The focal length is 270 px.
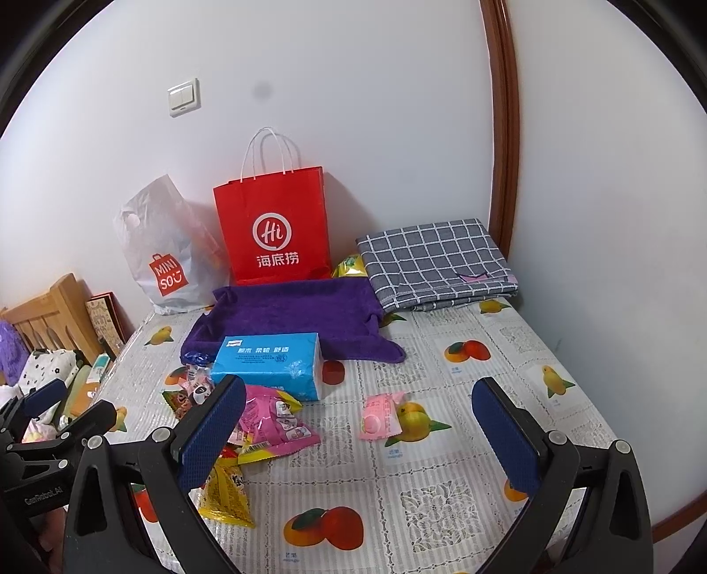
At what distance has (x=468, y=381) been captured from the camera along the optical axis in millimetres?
370

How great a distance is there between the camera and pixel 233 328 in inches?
19.88

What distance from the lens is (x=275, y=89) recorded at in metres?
0.46

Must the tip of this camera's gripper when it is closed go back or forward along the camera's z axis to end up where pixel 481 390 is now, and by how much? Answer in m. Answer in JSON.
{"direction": "back", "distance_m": 0.033}

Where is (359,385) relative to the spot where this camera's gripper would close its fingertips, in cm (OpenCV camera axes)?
(0.0, 8.7, 25.4)

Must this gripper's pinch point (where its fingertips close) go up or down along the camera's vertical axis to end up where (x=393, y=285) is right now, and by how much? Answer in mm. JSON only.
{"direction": "up", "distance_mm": 67}

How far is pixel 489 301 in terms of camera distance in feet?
1.79

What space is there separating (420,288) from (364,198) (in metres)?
0.27

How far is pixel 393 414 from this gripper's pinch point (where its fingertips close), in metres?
0.21

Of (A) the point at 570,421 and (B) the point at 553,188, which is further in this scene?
(B) the point at 553,188

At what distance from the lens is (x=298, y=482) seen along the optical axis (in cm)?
25.2

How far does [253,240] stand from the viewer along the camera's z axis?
0.54m

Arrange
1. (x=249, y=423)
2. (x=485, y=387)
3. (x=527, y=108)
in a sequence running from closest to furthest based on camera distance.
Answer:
(x=485, y=387)
(x=249, y=423)
(x=527, y=108)

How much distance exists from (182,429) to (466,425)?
1.087 feet

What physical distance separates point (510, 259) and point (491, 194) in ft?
0.62

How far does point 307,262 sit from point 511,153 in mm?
581

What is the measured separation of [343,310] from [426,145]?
1.451 ft

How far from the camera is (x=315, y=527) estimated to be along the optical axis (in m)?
0.21

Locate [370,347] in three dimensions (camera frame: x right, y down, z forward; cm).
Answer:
(1.9, 7.2, 41.8)

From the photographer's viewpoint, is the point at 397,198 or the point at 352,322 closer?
the point at 352,322

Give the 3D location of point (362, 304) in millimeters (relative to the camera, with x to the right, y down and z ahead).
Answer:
(7, 7, 529)

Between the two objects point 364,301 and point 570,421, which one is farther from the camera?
point 364,301

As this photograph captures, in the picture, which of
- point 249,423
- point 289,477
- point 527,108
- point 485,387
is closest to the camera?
point 485,387

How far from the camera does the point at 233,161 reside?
53.5 centimetres

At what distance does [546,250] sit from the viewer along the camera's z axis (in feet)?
1.73

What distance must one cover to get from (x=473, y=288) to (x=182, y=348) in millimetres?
587

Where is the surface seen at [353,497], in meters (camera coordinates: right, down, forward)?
(-0.006, 0.213, 0.239)
